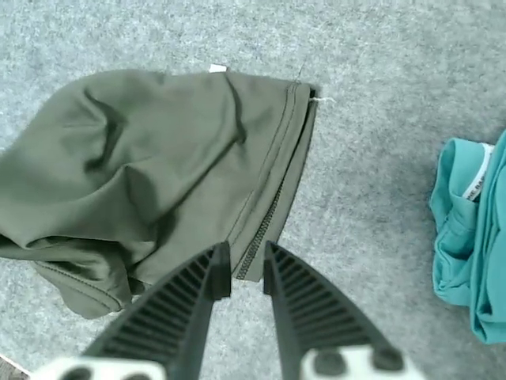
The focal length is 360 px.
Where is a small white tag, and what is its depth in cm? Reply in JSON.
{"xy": [473, 190], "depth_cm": 23.2}
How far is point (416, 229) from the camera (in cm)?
26.7
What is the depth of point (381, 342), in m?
0.081
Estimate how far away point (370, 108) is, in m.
0.274
